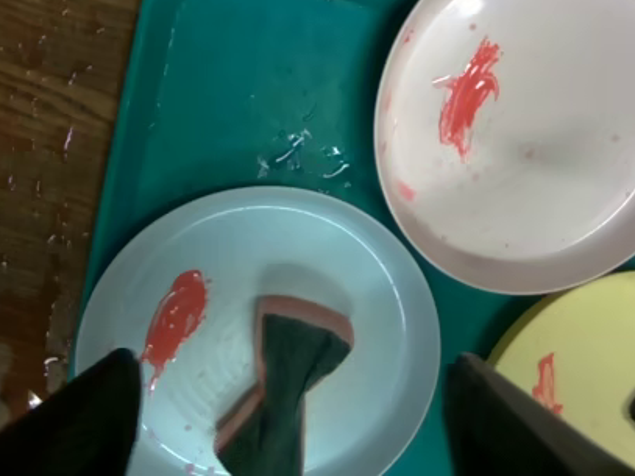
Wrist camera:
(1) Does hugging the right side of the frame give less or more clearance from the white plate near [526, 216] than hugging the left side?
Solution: less
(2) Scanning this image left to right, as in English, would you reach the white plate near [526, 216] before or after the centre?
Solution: after
